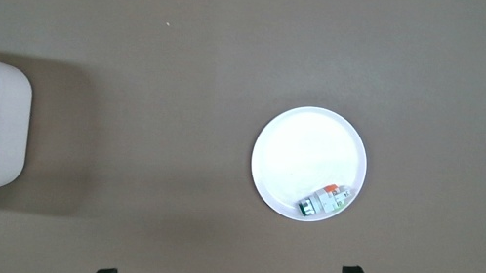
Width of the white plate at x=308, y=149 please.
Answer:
Roughly 18.6 centimeters.
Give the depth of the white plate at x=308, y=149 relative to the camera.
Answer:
Roughly 61.9 centimeters from the viewpoint.
